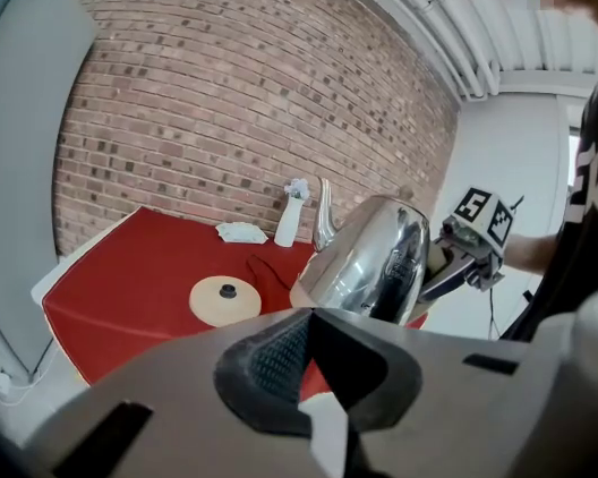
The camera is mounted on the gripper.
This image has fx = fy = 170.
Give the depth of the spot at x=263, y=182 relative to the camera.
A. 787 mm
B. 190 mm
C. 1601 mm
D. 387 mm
A. 787 mm
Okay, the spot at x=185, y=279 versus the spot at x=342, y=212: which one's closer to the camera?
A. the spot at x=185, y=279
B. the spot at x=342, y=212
A. the spot at x=185, y=279
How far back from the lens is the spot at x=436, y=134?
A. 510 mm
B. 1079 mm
B. 1079 mm
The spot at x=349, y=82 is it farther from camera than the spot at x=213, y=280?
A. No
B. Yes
B. Yes
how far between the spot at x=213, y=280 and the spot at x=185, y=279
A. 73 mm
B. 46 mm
A. 73 mm
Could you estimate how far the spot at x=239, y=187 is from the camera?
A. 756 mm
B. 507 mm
A. 756 mm
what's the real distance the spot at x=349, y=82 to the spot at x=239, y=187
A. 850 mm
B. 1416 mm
A. 850 mm
